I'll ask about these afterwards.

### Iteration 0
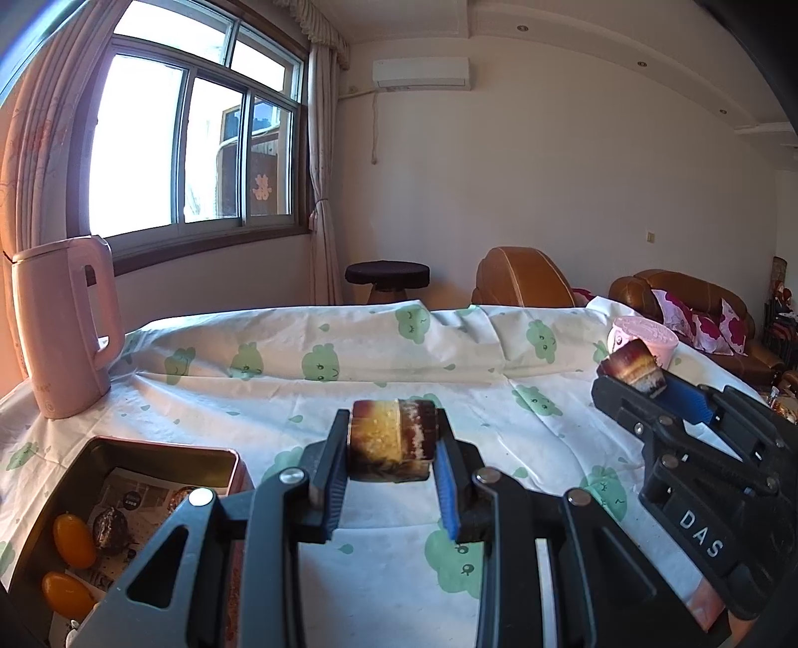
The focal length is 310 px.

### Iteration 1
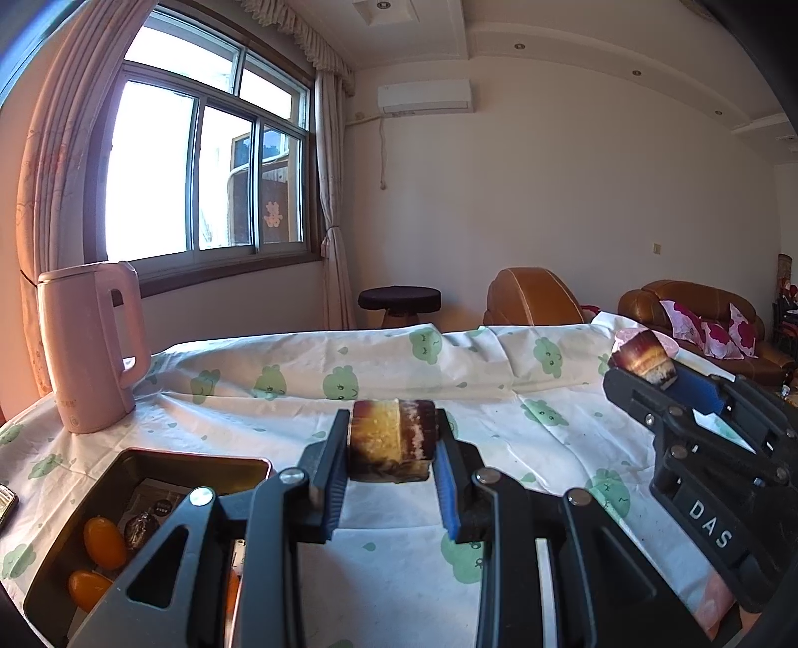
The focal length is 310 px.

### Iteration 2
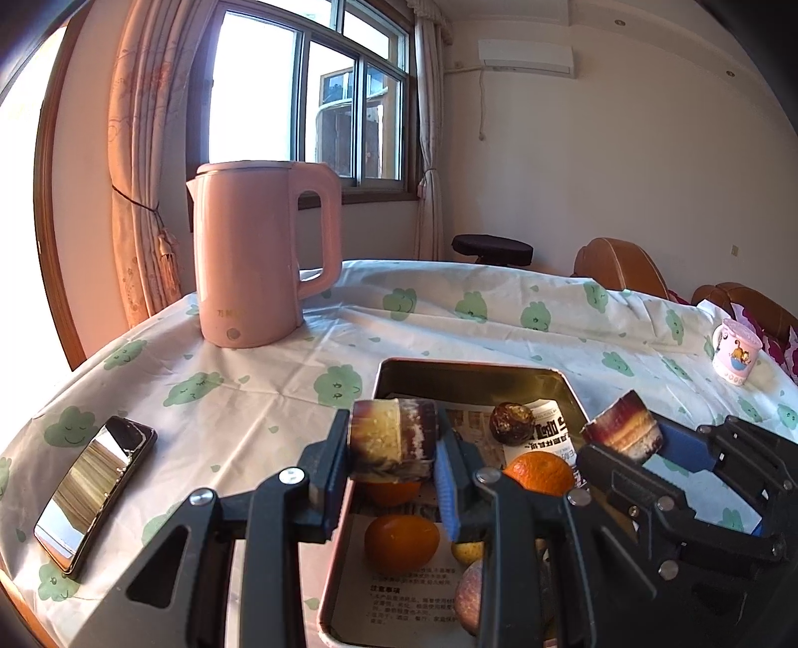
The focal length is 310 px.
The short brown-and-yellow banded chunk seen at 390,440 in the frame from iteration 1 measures 2.9 cm across.
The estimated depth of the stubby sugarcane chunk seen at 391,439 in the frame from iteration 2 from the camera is 9.6 cm.
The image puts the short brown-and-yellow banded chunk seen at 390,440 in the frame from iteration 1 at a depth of 9.6 cm.
